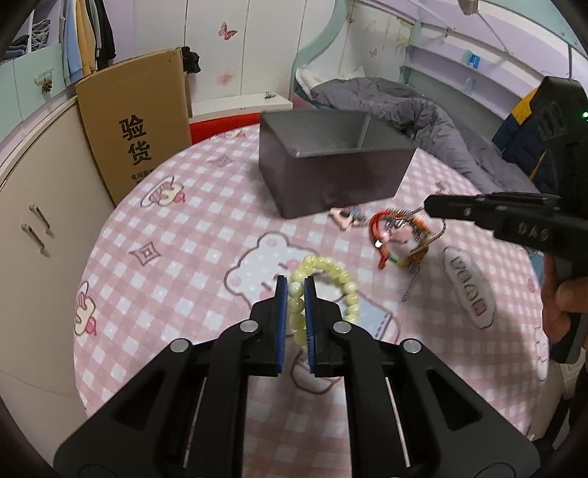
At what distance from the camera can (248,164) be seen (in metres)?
0.258

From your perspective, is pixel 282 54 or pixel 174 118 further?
pixel 282 54

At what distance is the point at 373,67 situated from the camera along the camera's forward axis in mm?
1559

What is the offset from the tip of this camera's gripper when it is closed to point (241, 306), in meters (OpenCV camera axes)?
(-0.037, 0.020, 0.019)

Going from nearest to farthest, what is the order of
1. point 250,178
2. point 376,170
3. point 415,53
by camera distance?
point 376,170 → point 250,178 → point 415,53

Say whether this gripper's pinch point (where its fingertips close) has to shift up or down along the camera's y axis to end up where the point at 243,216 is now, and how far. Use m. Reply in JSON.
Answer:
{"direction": "up", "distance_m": 0.044}

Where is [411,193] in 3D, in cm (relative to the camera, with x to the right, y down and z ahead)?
(14.6, -4.2, 26.0)

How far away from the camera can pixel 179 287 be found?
0.150 metres

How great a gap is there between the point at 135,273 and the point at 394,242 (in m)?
0.233

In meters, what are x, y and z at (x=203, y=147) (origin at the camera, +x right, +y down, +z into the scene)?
(-0.126, -0.108, 0.276)

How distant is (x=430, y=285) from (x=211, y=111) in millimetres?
1363

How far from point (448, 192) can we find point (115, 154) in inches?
42.54

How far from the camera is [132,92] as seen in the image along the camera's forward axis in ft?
1.814

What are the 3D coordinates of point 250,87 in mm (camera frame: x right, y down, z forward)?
(-323, -994, 1373)

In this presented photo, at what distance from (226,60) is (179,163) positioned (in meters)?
1.400

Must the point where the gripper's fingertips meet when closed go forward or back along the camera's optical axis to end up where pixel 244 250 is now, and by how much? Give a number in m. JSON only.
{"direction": "forward", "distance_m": 0.050}

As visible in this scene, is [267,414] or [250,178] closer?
[267,414]

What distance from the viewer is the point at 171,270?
0.519 ft

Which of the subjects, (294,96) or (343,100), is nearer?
(343,100)

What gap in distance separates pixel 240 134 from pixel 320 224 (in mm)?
196

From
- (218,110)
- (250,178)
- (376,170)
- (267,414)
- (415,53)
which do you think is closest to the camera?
(267,414)

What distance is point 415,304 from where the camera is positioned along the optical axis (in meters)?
0.161

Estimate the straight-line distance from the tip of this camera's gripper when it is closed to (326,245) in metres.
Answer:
0.070

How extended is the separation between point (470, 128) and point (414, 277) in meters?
1.473

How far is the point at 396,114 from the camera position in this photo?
105.4 cm

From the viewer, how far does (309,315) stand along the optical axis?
8.9cm

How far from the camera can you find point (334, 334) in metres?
0.076
